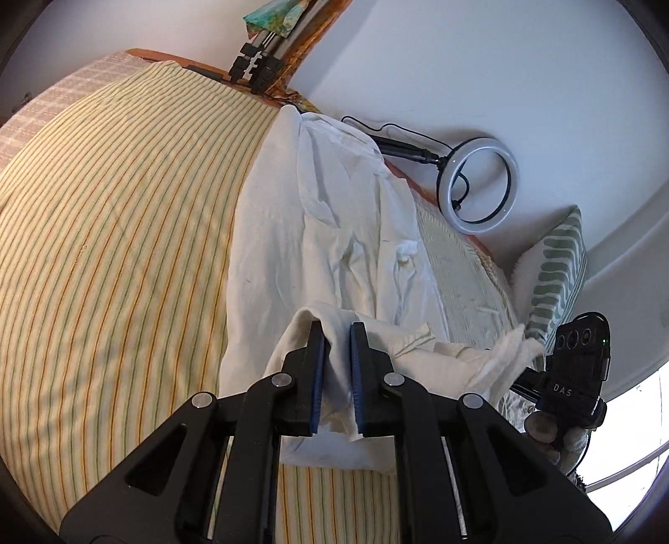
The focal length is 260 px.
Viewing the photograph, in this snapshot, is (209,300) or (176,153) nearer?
(209,300)

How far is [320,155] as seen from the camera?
1.054ft

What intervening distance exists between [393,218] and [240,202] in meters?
0.225

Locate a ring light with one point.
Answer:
(477, 184)

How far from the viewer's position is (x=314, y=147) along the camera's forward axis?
324 mm

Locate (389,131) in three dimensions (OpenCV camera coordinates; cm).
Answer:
(11.2, -27.4, 46.9)

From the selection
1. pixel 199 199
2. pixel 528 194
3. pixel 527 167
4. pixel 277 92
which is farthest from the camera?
pixel 528 194

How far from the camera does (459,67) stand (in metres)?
0.341

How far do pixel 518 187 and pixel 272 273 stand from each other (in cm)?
65.4

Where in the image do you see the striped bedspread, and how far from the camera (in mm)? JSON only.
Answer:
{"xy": [117, 251], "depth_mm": 124}

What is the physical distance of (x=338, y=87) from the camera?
15.65 inches

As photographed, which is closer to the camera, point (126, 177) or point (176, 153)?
point (126, 177)

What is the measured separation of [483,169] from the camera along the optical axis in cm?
53.6

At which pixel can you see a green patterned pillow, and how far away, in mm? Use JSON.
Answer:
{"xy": [552, 268], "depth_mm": 658}

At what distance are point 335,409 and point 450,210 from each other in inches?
21.61

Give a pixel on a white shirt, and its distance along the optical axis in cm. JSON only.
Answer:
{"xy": [335, 234], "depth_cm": 23.3}

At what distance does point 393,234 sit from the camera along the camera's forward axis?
33.2 cm

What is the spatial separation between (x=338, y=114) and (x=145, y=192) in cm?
40.5

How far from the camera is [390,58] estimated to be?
345 mm

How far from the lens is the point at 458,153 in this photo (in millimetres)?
469

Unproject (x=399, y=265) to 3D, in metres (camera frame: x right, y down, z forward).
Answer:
(0.070, -0.001, 0.273)
